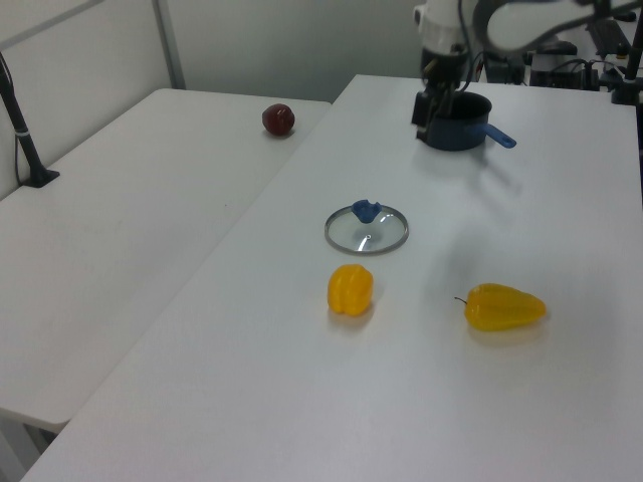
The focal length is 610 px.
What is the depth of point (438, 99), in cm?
103.6
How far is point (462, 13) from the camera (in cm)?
91.2
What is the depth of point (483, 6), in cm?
82.2
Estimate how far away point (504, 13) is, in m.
0.804
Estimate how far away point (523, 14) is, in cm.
79.9
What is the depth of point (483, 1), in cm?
82.2
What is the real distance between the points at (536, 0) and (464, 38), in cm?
16.1
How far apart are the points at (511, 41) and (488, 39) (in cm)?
3.2
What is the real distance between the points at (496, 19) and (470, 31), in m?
0.130
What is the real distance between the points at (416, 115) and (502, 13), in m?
0.258
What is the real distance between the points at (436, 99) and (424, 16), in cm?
14.3
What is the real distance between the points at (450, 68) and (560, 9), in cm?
21.9
